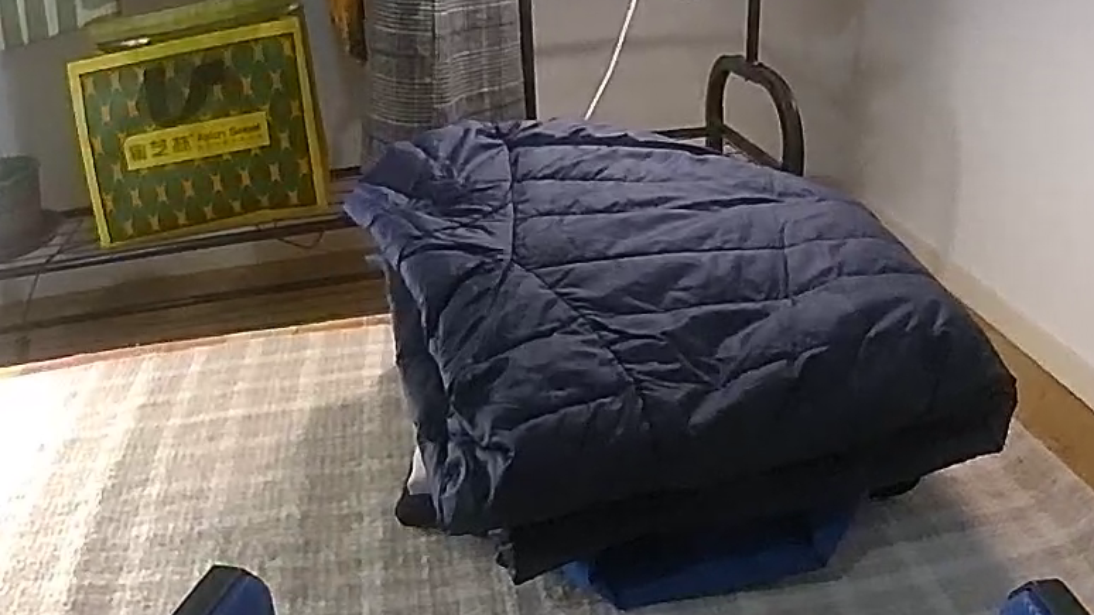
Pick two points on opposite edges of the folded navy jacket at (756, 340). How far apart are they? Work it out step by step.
Physical size ~ 28.3 cm
Edges: (394, 360), (983, 329)
Size in the image = sqrt((983 - 394)**2 + (360 - 329)**2) = 590 px
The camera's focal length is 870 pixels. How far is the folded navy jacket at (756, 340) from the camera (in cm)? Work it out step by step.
Distance from the camera = focal length * physical size / size in the image = 870 * 28.3 / 590 = 41.7 cm
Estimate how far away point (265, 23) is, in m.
0.978
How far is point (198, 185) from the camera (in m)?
1.025
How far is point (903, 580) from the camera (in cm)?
41.7
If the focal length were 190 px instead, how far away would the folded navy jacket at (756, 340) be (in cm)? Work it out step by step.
Distance from the camera = focal length * physical size / size in the image = 190 * 28.3 / 590 = 9.1 cm
